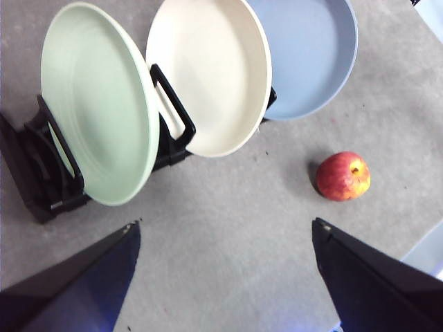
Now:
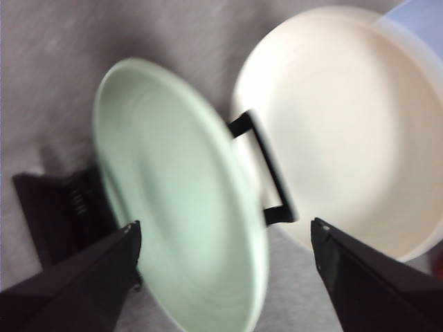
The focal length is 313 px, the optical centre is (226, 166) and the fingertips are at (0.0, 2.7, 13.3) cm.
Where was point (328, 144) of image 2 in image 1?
[210, 79]
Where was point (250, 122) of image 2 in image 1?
[156, 73]
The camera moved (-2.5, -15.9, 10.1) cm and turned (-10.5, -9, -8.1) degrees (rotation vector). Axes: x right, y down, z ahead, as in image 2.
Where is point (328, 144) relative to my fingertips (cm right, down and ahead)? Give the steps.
Same point in image 1: (210, 79)
Lens distortion: small
Without the rotation = (210, 79) rotated by (10.5, 9, 8.1) degrees = (278, 14)
Disparity in y = 14 - 144 = -130 px
Pixels from centre = 14 - 166 = -152 px
Depth = (focal length × move down - pixels from centre × move ahead) / disparity = (313 × (-15.9) - (-152) × 10.1) / (-130) = (-4976.7 - (-1535.2)) / (-130) = -3441.5 / (-130) = 26.5 cm
Right of the camera = (x - centre x) × depth / focal length = (328 - 226) × 26.5 / 313 = 8.6 cm
Down from the camera = (y - centre y) × depth / focal length = (144 - 166) × 26.5 / 313 = -1.9 cm
Offset = (right, down, depth) - fingertips = (8.6, -1.9, 26.5) - (0.0, 2.7, 13.3) = (8.6, -4.6, 13.2) cm
Between the fingers? no
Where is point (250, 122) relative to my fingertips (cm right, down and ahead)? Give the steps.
Same point in image 1: (156, 73)
Lens distortion: small
Without the rotation = (156, 73) rotated by (10.5, 9, 8.1) degrees = (222, 3)
Disparity in y = 3 - 122 = -119 px
Pixels from centre = 3 - 166 = -163 px
Depth = (focal length × move down - pixels from centre × move ahead) / disparity = (313 × (-15.9) - (-163) × 10.1) / (-119) = (-4976.7 - (-1646.3)) / (-119) = -3330.4 / (-119) = 28.0 cm
Right of the camera = (x - centre x) × depth / focal length = (250 - 226) × 28.0 / 313 = 2.1 cm
Down from the camera = (y - centre y) × depth / focal length = (122 - 166) × 28.0 / 313 = -3.9 cm
Offset = (right, down, depth) - fingertips = (2.1, -3.9, 28.0) - (0.0, 2.7, 13.3) = (2.1, -6.6, 14.7) cm
Between the fingers? no
